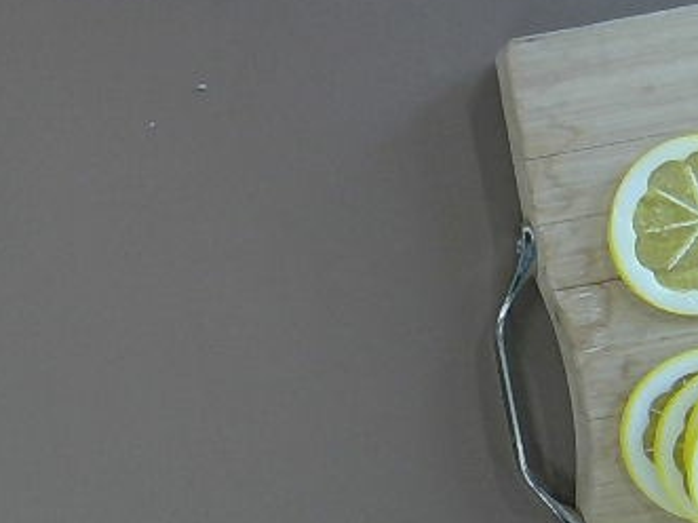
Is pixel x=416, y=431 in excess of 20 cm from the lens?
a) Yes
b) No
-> a
